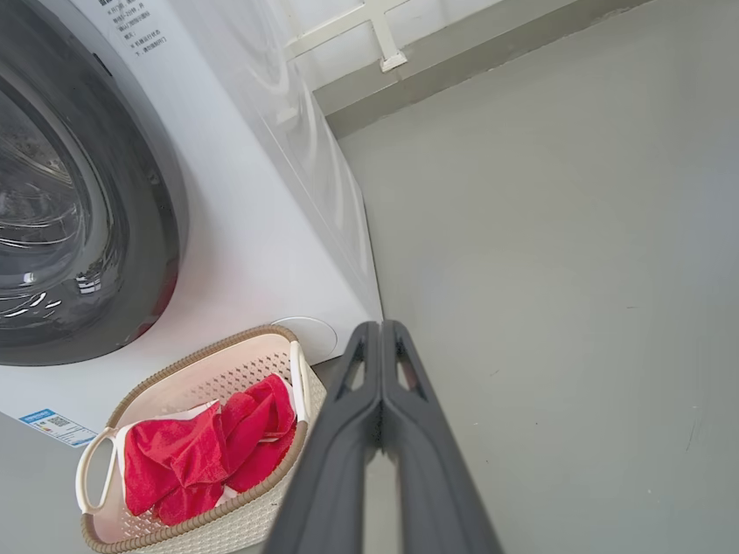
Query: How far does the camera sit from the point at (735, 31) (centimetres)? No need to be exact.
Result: 90 cm.
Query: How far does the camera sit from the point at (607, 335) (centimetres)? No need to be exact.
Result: 54 cm.
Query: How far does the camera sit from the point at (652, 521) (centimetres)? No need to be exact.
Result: 38 cm.
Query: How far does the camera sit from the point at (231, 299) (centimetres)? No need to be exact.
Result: 56 cm.
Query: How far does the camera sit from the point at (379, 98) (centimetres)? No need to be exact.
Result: 124 cm.
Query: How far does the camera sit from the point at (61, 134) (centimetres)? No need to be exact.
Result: 39 cm.
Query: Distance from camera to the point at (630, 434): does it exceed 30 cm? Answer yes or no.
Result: Yes.
